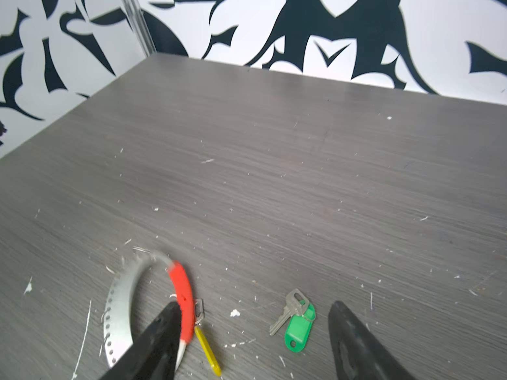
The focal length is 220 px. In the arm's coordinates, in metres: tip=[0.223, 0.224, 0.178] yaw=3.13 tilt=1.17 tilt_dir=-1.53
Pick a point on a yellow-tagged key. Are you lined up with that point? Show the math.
Yellow-tagged key: pixel (213, 361)
Where the gripper would land if lowered vertically: (276, 353)
Offset right in the picture ≈ -0.063 m
Offset up in the picture ≈ -0.006 m
Picture right, in the arm's axes = (cos(yaw), sin(yaw)) = (cos(3.13), sin(3.13)) = (-1.000, 0.012)
Picture up, in the arm's axes = (-sin(yaw), cos(yaw)) = (-0.012, -1.000)
Move = offset right × picture right + offset up × picture up = -0.063 × (-1.000, 0.012) + (-0.006) × (-0.012, -1.000) = (0.063, 0.005) m
Target = tip + move = (0.223, 0.224) + (0.063, 0.005) = (0.286, 0.229) m
Length of the move = √(0.063² + 0.005²) = 0.063 m
Lined up (within 0.02 m)? 0.063 ≥ 0.02, so no
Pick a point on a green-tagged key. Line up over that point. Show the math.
Green-tagged key: pixel (297, 331)
Where the gripper would land if lowered vertically: (276, 353)
Offset right in the picture ≈ 0.024 m
Offset up in the picture ≈ 0.016 m
Picture right, in the arm's axes = (cos(yaw), sin(yaw)) = (cos(3.13), sin(3.13)) = (-1.000, 0.012)
Picture up, in the arm's axes = (-sin(yaw), cos(yaw)) = (-0.012, -1.000)
Move = offset right × picture right + offset up × picture up = 0.024 × (-1.000, 0.012) + 0.016 × (-0.012, -1.000) = (-0.024, -0.016) m
Target = tip + move = (0.223, 0.224) + (-0.024, -0.016) = (0.199, 0.208) m
Length of the move = √((-0.024)² + (-0.016)²) = 0.029 m
Lined up already (within 0.02 m)? 0.029 ≥ 0.02, so no
